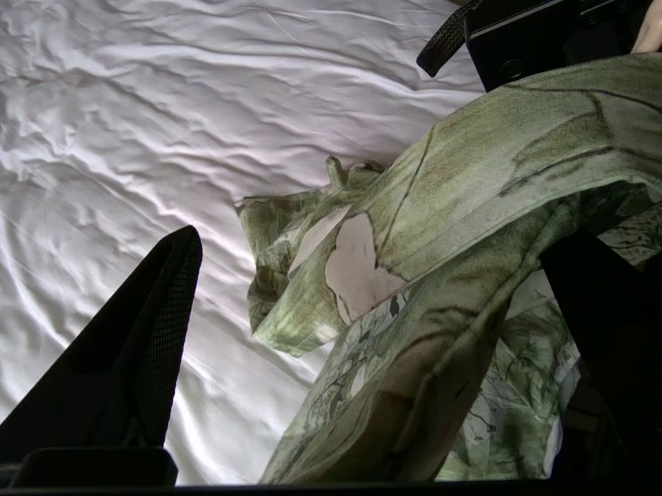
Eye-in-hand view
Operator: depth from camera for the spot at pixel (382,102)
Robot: Somewhere near 61.2 centimetres.
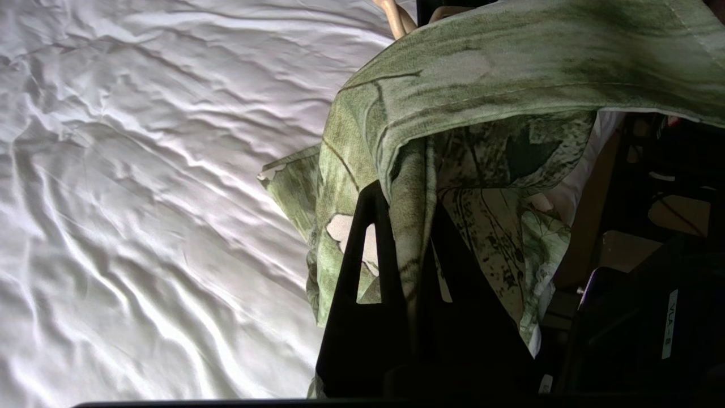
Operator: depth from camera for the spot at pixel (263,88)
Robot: Somewhere near 55.3 centimetres.
